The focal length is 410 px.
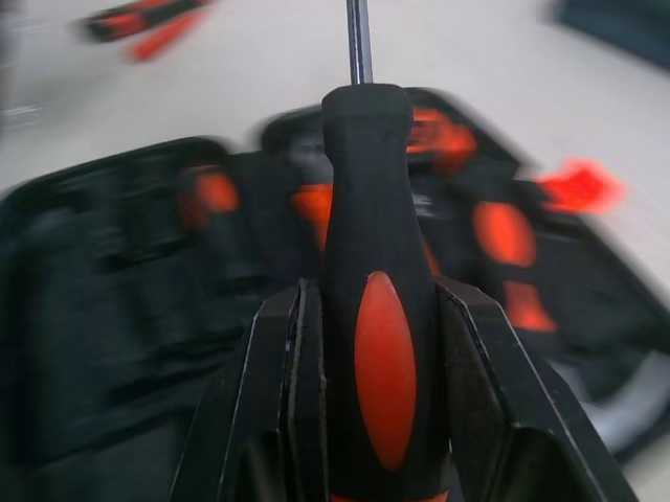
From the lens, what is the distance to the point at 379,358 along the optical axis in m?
0.08

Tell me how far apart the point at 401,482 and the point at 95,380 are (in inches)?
6.09

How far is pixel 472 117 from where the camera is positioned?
0.904 feet

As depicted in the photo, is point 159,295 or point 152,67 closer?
point 159,295

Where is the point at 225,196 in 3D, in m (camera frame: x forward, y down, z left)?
(0.229, -0.031, 0.060)

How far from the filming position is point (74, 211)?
0.24 meters

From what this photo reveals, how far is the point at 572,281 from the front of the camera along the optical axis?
19.4 cm

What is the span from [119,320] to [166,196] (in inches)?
3.06

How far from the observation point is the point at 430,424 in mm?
75

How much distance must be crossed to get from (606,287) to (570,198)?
0.182ft

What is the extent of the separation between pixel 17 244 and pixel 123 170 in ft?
0.22

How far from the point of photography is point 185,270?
0.20 meters

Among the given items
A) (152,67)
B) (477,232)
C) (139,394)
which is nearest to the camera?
(139,394)

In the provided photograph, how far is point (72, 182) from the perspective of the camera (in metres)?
0.24

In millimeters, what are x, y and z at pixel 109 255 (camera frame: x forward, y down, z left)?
(216, 2, 119)

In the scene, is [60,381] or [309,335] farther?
[60,381]

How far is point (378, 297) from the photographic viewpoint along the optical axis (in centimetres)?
8.1

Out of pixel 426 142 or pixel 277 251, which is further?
pixel 426 142

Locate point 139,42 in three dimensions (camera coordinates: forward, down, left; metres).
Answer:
(0.395, -0.204, 0.188)

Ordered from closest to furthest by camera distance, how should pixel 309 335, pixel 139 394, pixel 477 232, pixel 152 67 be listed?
1. pixel 309 335
2. pixel 139 394
3. pixel 477 232
4. pixel 152 67

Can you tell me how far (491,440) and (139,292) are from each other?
0.18 meters

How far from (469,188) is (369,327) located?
0.17 m

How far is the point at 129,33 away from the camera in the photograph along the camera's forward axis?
406 mm
